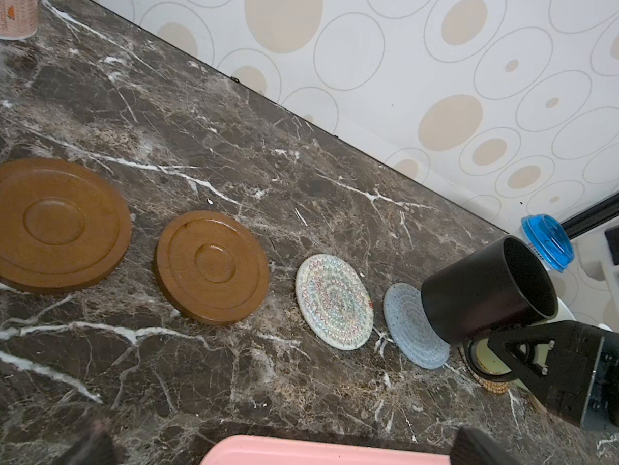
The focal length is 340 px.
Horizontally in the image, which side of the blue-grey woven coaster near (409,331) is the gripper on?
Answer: left
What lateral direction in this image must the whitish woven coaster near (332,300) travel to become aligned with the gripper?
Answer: left
